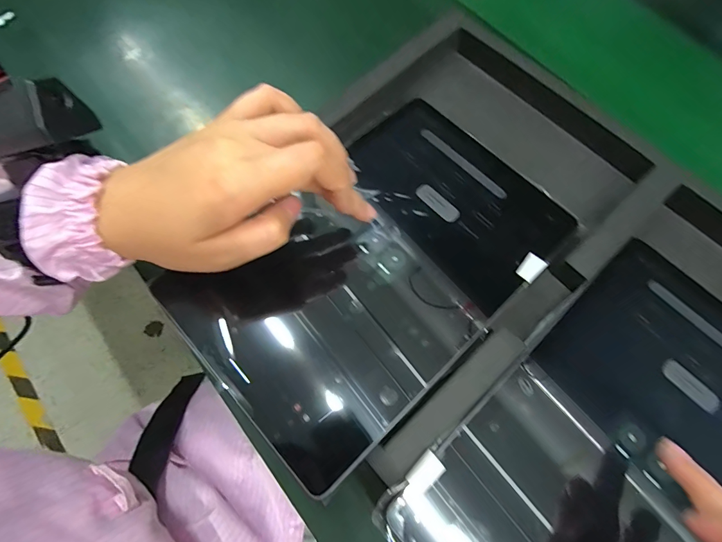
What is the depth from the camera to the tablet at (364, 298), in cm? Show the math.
Edge pixels: (483, 146), (231, 398)
Physical size parallel to the image plane ≈ 24.5 cm
Size in the image = sqrt((483 - 231)^2 + (398 - 146)^2) = 356 px
Focal length ≈ 380 px
Distance = focal length * physical size / size in the image = 380 * 24.5 / 356 = 26.2 cm
